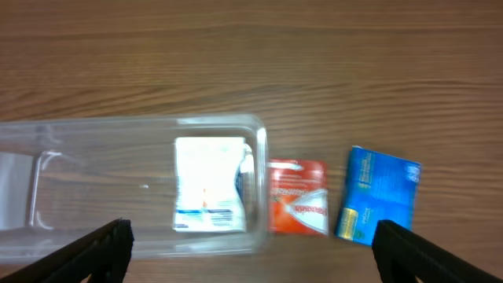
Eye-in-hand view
Before grasping the blue cardboard medicine box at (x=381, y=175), should you move the gripper right? Yes.
Question for the scene: gripper goes 0.4 m ahead in its facing direction — is the blue cardboard medicine box still beyond it? No.
